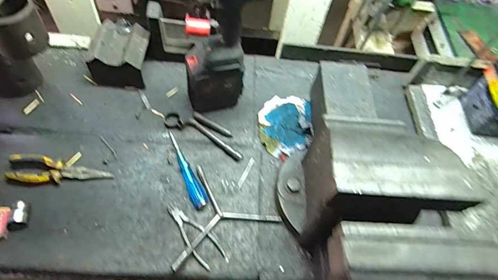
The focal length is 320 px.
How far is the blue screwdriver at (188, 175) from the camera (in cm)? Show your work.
Opposite edges: (168, 132), (205, 206)
Physical size parallel to the image plane ~ 17.4 cm
Size in pixels = sqrt((205 - 168)**2 + (206 - 132)**2) = 83 px
Depth = focal length * physical size / size in pixels = 320 * 17.4 / 83 = 67.1 cm
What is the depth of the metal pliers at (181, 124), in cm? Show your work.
Opposite edges: (163, 121), (242, 155)
Physical size parallel to the image plane ~ 19.3 cm
Size in pixels = sqrt((242 - 163)**2 + (155 - 121)**2) = 86 px
Depth = focal length * physical size / size in pixels = 320 * 19.3 / 86 = 71.8 cm
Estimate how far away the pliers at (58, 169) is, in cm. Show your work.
Opposite edges: (4, 177), (112, 174)
Physical size parallel to the image plane ~ 21.6 cm
Size in pixels = sqrt((112 - 4)**2 + (177 - 174)**2) = 108 px
Depth = focal length * physical size / size in pixels = 320 * 21.6 / 108 = 64.0 cm
